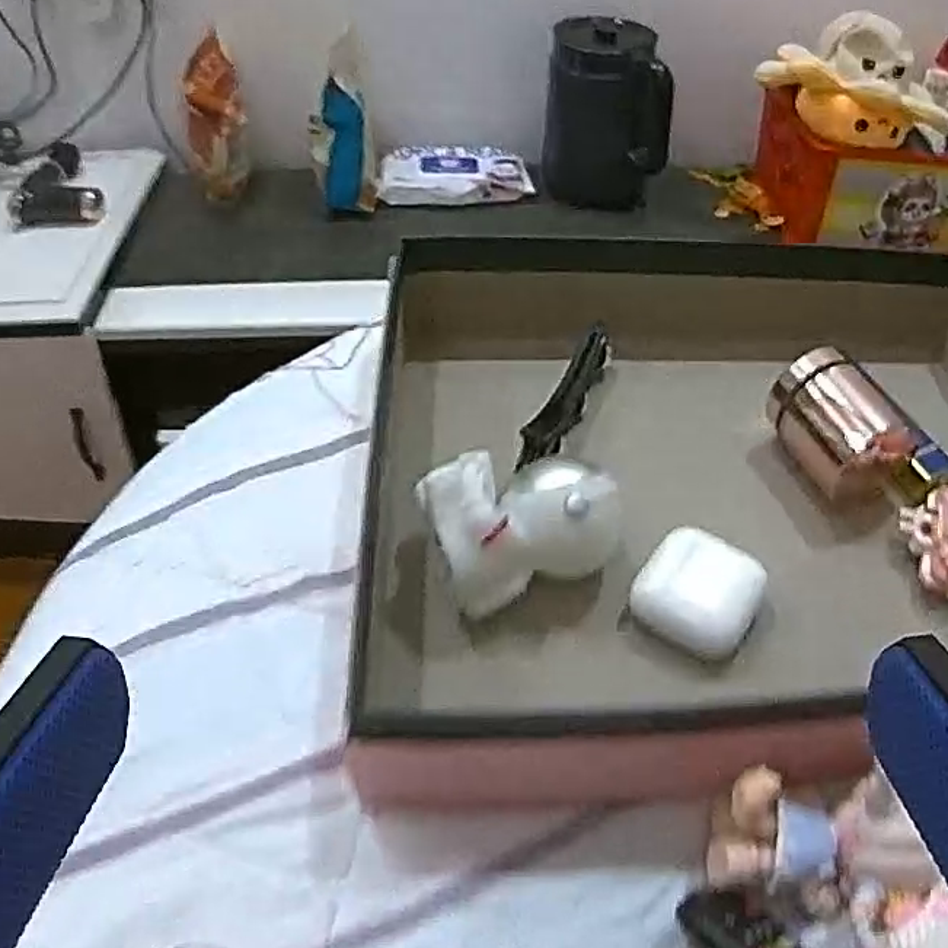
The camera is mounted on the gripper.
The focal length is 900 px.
> Pushing the red toy box at 890,176 from its right side in the image, would it travel toward the edge or the middle of the photo?
the middle
> If the white earbud case at 698,593 were pushed to the right in the image, would it end up nearer the photo's centre?
no
> First claim: the black kettle is not nearer the camera than the black hair clip. Second claim: the black hair clip is not nearer the camera than the black kettle. Which is accurate, the first claim or the second claim?
the first claim
> To turn away from the white earbud case at 698,593, should the wrist camera pan left or right?
left
> Sweeping a ruler's edge top-to-bottom across the picture, which object does it meet first, the black kettle or the black hair clip?
the black kettle
> A laser rangefinder at the camera fires one pulse that strikes both the black hair clip and the black kettle. Does the reflection off the black hair clip come back earlier?
yes
